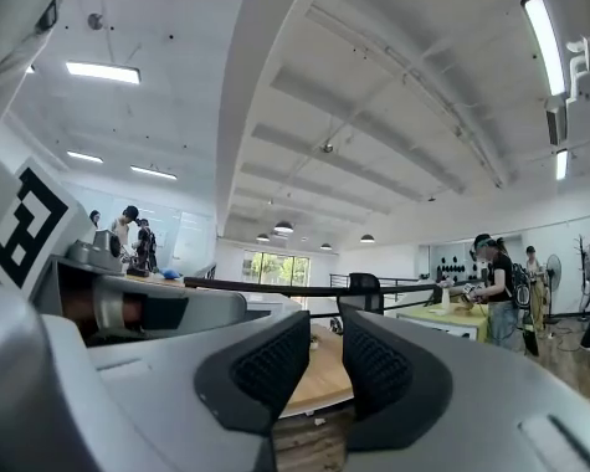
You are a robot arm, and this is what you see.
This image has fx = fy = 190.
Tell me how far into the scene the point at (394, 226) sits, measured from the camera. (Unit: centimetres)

about 589.1 centimetres

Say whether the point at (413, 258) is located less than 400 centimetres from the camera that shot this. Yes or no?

no

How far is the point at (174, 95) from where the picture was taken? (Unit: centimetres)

about 268.7 centimetres

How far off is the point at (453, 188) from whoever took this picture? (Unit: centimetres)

about 383.0 centimetres

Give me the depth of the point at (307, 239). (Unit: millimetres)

about 7366 millimetres

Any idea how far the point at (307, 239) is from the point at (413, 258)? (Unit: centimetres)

about 393.2 centimetres

